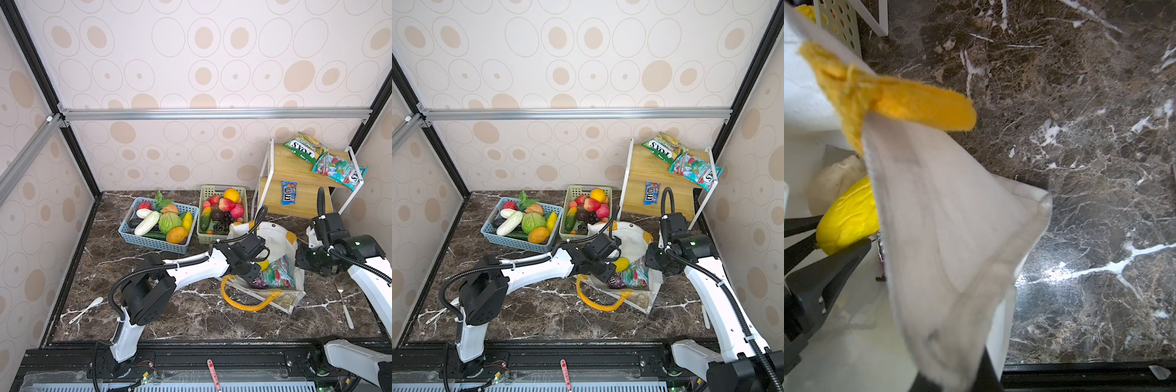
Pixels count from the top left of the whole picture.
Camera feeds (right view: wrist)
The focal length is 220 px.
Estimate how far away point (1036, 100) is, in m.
0.257
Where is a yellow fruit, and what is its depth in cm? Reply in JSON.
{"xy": [850, 217], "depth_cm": 19.7}
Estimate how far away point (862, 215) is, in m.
0.199
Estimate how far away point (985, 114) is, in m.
0.271
